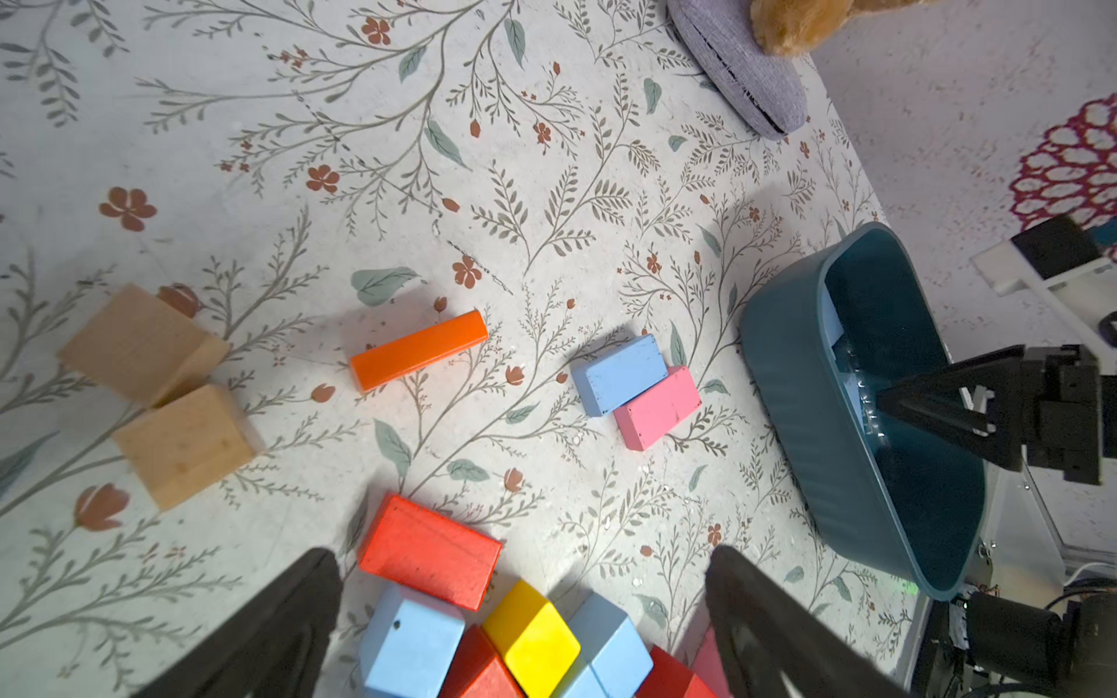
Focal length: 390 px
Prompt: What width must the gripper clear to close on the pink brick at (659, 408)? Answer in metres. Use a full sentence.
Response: Side to side, the width of the pink brick at (659, 408) is about 0.030 m.

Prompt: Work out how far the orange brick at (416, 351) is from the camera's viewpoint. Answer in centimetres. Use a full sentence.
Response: Looking through the camera, the orange brick at (416, 351) is about 17.7 cm away.

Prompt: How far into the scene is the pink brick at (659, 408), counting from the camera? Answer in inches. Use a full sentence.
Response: Measured from the camera, the pink brick at (659, 408) is 9.9 in away.

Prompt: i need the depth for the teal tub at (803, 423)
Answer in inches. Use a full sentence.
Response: The distance from the camera to the teal tub at (803, 423) is 11.4 in.

